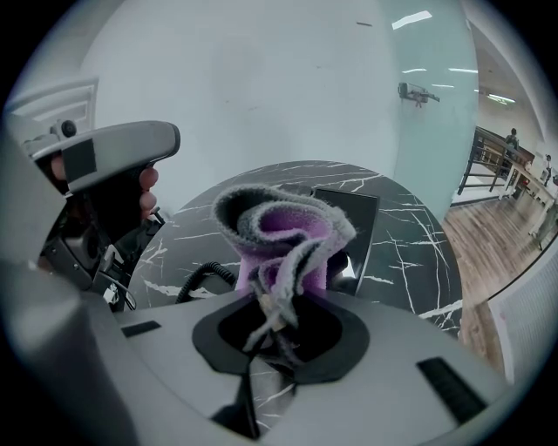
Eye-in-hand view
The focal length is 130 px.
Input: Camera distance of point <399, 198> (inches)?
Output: 9.6
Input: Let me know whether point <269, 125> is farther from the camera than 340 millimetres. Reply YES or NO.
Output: YES
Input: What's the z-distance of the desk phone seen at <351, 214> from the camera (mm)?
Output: 119
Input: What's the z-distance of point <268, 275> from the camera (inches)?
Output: 3.3
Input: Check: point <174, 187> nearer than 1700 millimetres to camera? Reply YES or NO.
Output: YES
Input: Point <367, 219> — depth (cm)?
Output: 11.0
